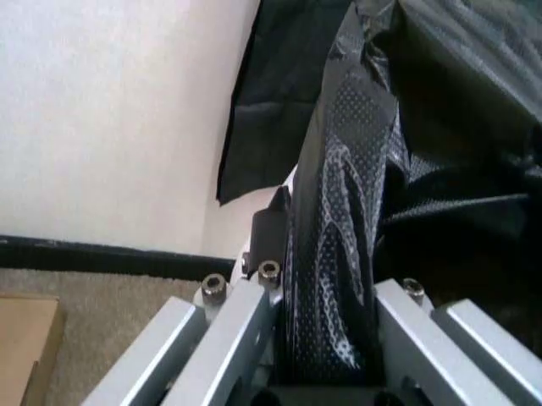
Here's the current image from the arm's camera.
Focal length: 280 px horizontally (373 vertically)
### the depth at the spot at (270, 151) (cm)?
About 38.3cm from the camera.

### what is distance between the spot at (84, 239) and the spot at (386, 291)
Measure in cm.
approx 49.2cm

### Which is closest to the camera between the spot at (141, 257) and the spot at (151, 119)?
The spot at (151, 119) sits closer.

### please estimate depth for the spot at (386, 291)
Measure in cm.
Close to 8.3cm.

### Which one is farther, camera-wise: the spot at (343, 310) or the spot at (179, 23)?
The more distant is the spot at (179, 23).

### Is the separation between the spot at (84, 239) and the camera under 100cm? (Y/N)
Y

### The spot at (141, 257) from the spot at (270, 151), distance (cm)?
It's about 28.2cm.

